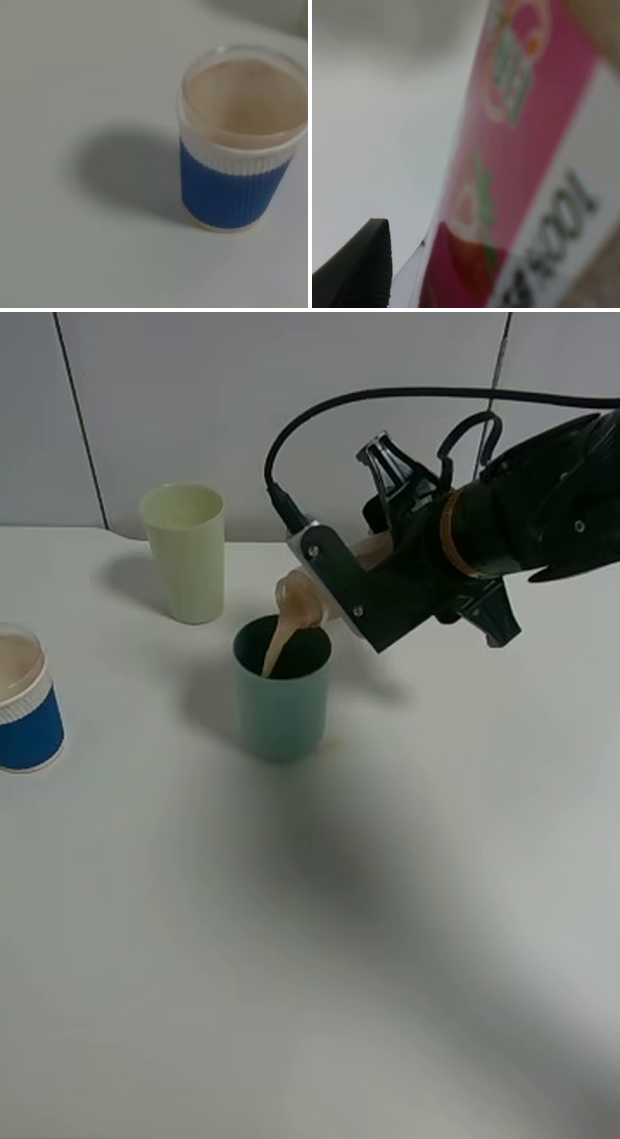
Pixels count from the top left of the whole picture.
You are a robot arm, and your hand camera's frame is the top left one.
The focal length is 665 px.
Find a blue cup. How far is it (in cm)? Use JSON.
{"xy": [236, 147], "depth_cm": 21.9}
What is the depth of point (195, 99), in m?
0.228
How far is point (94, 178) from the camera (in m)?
0.281
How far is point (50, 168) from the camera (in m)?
0.285
